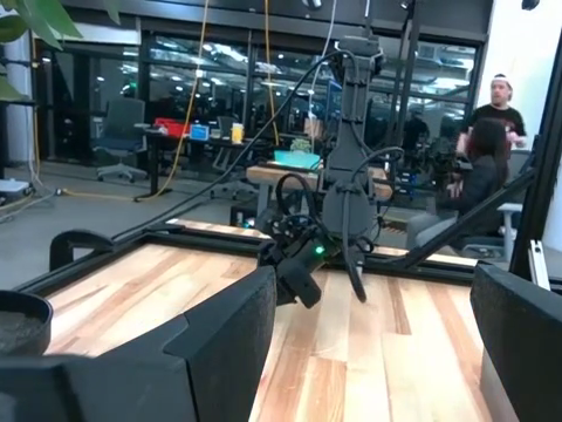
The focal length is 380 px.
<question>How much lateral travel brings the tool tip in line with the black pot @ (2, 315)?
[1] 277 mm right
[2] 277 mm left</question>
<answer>2</answer>
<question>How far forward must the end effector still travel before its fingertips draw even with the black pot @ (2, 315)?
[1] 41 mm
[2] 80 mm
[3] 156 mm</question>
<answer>3</answer>
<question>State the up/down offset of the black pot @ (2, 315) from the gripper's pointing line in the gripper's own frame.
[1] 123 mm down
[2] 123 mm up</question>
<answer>1</answer>
